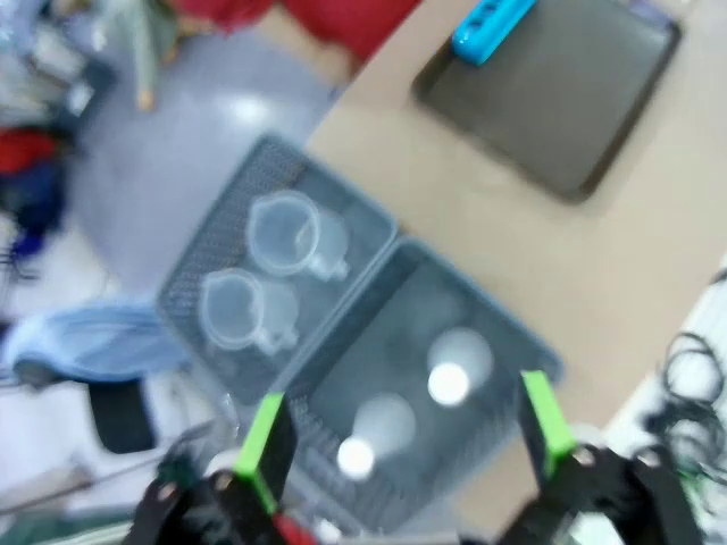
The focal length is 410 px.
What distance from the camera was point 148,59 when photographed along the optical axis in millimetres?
1768

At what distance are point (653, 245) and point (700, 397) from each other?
0.32m

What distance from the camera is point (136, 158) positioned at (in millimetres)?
2006

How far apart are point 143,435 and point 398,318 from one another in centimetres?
131.8

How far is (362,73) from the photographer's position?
0.59 meters

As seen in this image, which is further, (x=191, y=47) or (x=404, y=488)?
(x=191, y=47)

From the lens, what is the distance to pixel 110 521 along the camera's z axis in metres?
0.86

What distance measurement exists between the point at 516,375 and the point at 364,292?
0.757 ft

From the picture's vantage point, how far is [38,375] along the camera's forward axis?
1.23 meters

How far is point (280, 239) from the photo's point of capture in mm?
537

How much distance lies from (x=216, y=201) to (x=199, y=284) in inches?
5.70

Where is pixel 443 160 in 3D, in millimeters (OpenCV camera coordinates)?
(106, -163, 547)

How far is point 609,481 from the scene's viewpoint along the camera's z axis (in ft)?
0.26

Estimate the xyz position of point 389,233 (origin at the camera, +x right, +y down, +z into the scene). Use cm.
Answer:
(3.1, -6.2, 55.8)

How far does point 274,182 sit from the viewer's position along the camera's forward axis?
0.56 meters

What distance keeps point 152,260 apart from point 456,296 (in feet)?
5.99

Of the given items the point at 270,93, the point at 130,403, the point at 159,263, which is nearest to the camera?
the point at 130,403

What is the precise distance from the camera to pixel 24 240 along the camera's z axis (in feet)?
7.24

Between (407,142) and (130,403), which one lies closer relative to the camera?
(407,142)

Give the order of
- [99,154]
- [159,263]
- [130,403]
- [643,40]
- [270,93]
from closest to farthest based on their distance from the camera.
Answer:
[643,40]
[130,403]
[270,93]
[159,263]
[99,154]

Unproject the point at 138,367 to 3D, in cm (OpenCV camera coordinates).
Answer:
(-83.8, 32.4, 133.3)

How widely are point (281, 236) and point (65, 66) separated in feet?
8.20
